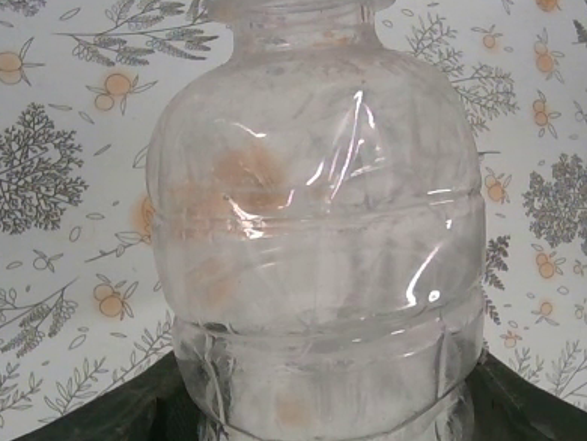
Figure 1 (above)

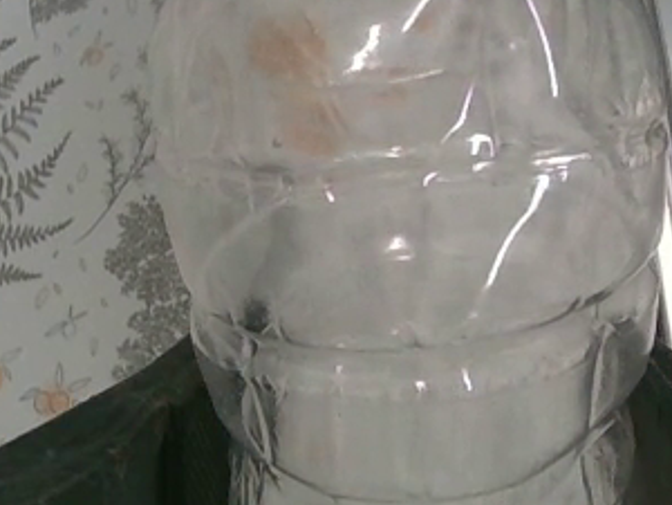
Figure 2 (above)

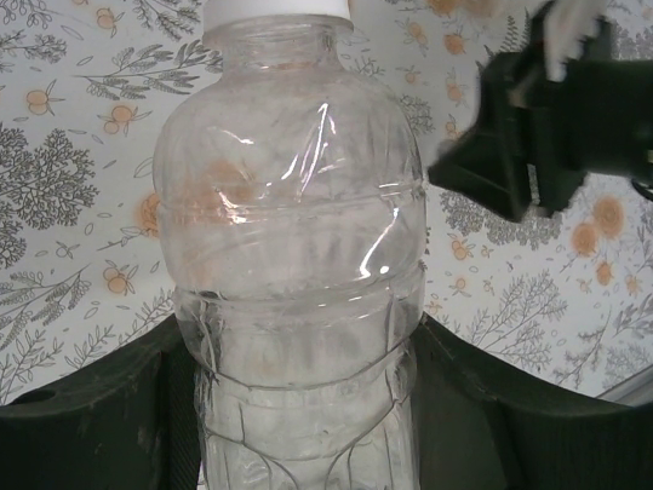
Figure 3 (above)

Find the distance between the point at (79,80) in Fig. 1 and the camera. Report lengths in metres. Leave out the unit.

0.293

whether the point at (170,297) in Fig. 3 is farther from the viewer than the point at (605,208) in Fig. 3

No

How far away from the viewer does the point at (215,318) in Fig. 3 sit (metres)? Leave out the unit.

0.097

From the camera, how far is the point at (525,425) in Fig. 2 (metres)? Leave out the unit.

0.091

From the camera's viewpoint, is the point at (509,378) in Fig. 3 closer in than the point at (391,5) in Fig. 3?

Yes

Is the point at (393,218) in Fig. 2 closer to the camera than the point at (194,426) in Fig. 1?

Yes

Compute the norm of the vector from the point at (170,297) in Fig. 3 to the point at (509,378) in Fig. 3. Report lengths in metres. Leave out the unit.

0.245

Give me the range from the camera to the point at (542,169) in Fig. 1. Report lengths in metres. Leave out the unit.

0.368

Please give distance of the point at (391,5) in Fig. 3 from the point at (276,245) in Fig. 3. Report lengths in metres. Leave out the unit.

0.355

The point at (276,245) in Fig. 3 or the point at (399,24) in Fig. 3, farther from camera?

point at (399,24) in Fig. 3

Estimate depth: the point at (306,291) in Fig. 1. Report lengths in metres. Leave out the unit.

0.089

